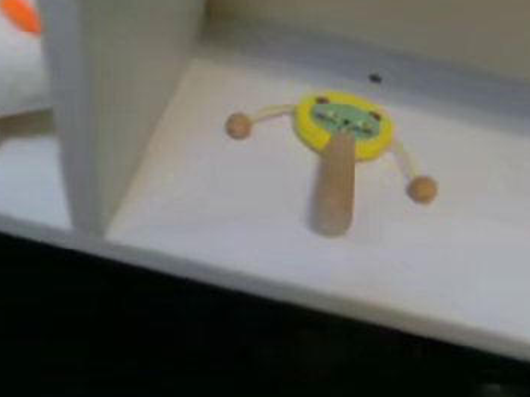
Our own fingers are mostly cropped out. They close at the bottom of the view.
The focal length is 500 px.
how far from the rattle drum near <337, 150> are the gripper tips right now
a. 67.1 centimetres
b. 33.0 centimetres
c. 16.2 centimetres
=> c
